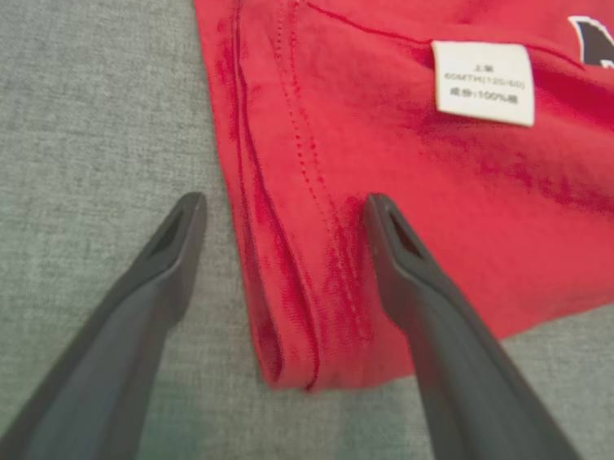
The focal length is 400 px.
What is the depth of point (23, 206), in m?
0.09
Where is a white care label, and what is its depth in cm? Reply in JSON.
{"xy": [485, 80], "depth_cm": 11.1}
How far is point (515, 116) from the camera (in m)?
0.11
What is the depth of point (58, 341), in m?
0.08
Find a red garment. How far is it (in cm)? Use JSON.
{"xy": [594, 208], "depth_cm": 11.8}
